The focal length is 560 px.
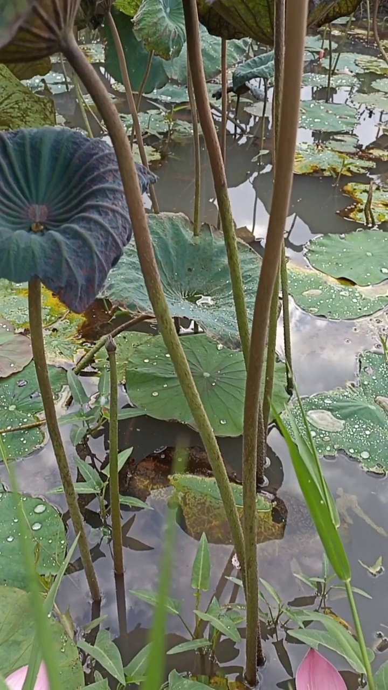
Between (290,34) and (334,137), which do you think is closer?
(290,34)

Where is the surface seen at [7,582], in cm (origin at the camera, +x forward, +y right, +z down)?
(74, -25, 32)

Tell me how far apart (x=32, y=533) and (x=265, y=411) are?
0.41 meters

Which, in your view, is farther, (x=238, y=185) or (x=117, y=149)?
(x=238, y=185)

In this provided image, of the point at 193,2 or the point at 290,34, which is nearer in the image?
the point at 290,34

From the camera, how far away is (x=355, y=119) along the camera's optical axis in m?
2.51

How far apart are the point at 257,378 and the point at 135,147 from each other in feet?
6.31

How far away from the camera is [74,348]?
1214mm

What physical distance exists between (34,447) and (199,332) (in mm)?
450

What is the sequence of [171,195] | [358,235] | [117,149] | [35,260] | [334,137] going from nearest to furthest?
1. [117,149]
2. [35,260]
3. [358,235]
4. [171,195]
5. [334,137]

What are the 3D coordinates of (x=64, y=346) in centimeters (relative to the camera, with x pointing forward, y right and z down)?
(121, -28, 0)

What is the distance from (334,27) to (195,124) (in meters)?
3.75

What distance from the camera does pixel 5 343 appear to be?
1.16 meters

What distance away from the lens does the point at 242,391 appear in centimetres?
102

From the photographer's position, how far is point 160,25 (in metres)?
1.22

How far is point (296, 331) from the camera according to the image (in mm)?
1313

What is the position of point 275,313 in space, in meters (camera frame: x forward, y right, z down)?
(0.78, 0.11, -0.04)

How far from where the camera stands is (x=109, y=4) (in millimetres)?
879

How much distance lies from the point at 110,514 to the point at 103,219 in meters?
0.54

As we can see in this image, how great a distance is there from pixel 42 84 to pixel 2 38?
2.91 metres

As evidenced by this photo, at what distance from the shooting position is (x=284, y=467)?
1017 millimetres

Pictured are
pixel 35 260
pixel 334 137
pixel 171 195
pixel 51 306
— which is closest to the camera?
pixel 35 260

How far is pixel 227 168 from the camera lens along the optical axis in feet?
7.25
